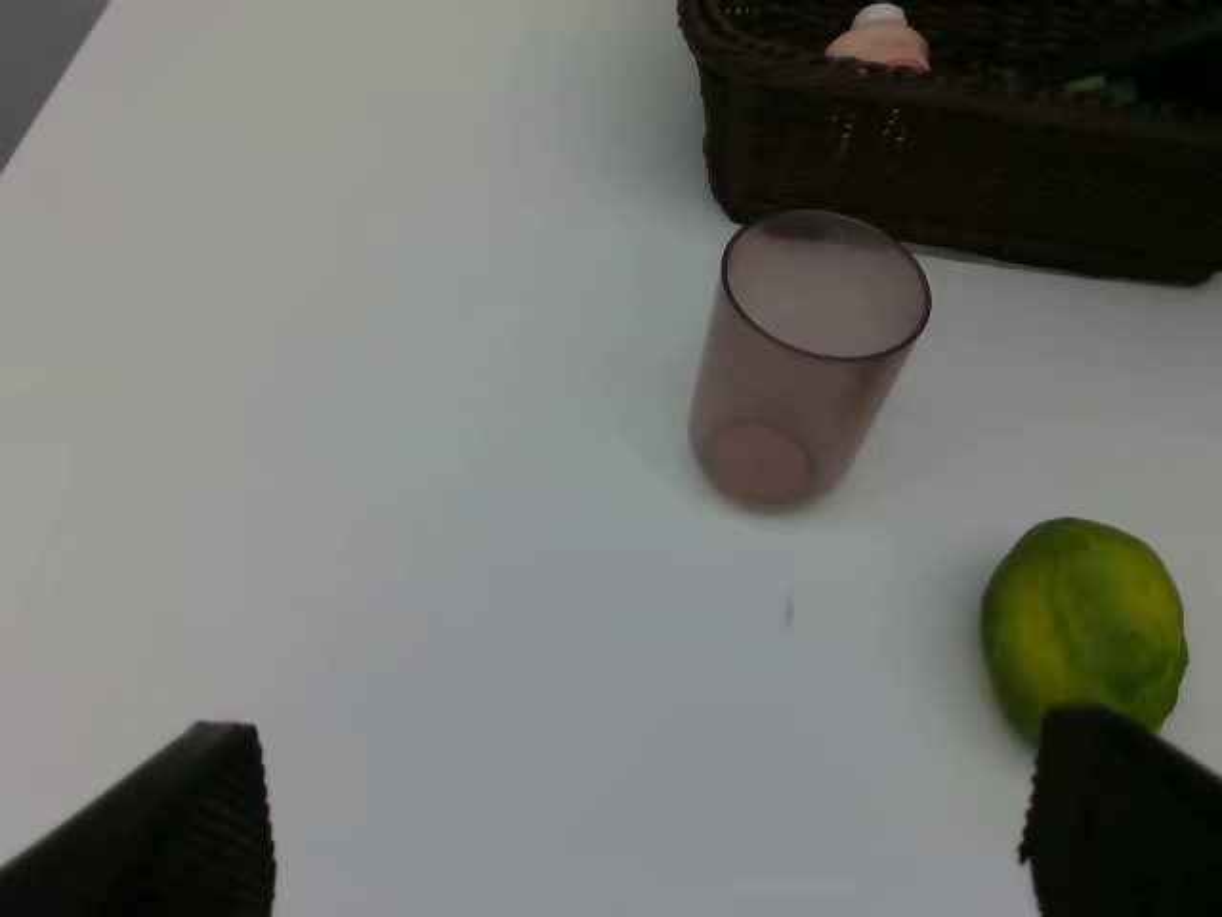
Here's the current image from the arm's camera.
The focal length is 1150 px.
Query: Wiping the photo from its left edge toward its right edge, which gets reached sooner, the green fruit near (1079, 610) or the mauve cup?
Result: the mauve cup
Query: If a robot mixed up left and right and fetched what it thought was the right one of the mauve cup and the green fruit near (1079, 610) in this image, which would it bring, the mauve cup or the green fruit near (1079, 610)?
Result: the mauve cup
